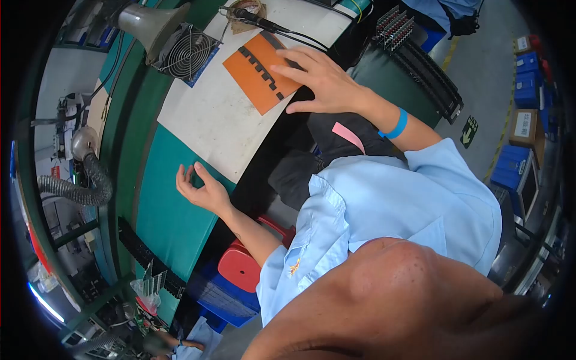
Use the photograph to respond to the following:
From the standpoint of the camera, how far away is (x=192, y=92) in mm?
373

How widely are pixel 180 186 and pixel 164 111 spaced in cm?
23.6

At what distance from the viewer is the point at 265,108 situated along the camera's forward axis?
357 mm

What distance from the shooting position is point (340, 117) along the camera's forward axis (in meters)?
0.508

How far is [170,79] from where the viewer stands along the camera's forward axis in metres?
0.369

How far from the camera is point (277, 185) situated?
63.2 centimetres

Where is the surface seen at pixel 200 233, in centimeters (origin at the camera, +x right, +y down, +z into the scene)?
(-25.9, 15.7, 45.8)

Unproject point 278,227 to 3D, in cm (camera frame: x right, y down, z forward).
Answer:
(-8.7, 31.3, 112.0)

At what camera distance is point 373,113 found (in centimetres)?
29.2

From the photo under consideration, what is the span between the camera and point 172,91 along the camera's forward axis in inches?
14.87

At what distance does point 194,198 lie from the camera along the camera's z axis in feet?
1.154

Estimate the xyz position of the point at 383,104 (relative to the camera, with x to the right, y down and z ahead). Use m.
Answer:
(0.162, -0.131, 0.283)

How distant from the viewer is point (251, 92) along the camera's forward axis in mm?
354

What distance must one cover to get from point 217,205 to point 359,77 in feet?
1.961
